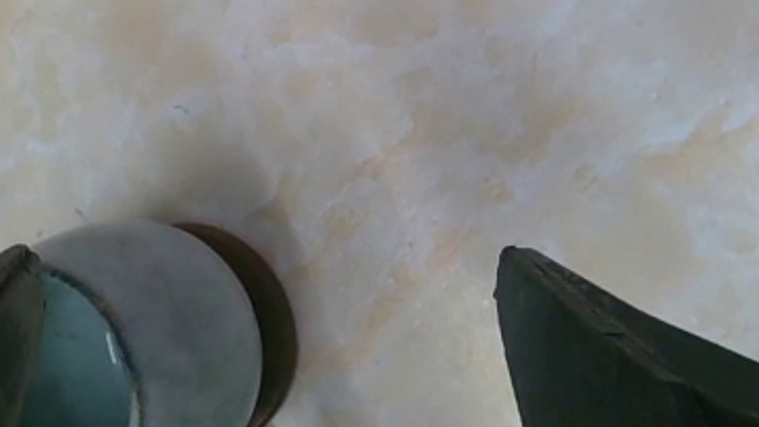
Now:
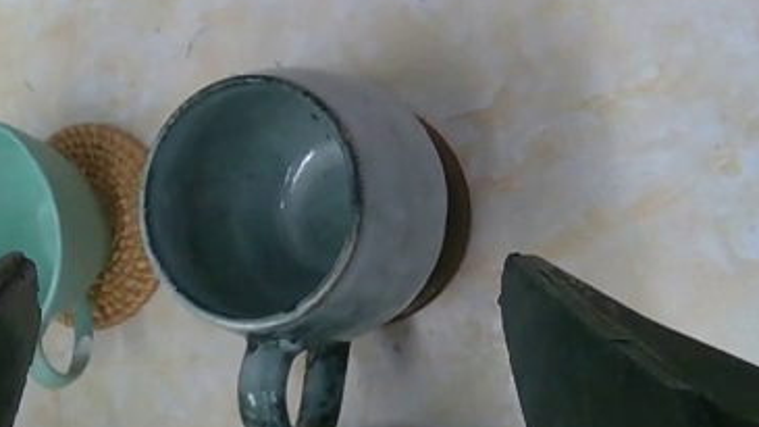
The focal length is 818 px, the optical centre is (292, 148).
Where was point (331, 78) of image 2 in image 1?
[93, 234]
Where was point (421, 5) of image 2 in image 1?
[187, 116]
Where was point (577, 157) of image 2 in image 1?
[368, 224]
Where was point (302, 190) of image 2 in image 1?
hidden
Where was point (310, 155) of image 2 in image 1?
hidden
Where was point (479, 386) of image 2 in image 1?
out of view
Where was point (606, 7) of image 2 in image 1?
[349, 72]
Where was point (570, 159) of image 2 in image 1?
[363, 227]
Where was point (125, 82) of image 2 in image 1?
out of view
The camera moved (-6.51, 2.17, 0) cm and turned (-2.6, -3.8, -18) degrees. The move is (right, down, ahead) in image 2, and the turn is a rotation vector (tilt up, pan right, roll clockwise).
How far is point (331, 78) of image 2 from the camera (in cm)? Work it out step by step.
Match in image 1: (93, 234)
Lens distortion: small
With the camera's turn undone = (93, 234) rotated by (2.6, 3.8, 18) degrees = (138, 140)
Parallax in x = 138 - 331 = -193 px
Pixels from centre = 138 - 292 = -154 px
Depth = (focal length * move right - pixels from centre * move ahead) / parallax = (818 * (-6.51) - (-154) * 0) / (-193) = (-5325.18 - 0) / (-193) = -5325.18 / (-193) = 27.6 cm
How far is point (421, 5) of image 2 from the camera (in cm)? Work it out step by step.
Match in image 1: (187, 116)
Lens distortion: small
With the camera's turn undone = (187, 116) rotated by (2.6, 3.8, 18) degrees = (261, 57)
Parallax in x = 261 - 421 = -160 px
Pixels from centre = 261 - 292 = -31 px
Depth = (focal length * move right - pixels from centre * move ahead) / parallax = (818 * (-6.51) - (-31) * 0) / (-160) = (-5325.18 - 0) / (-160) = -5325.18 / (-160) = 33.3 cm
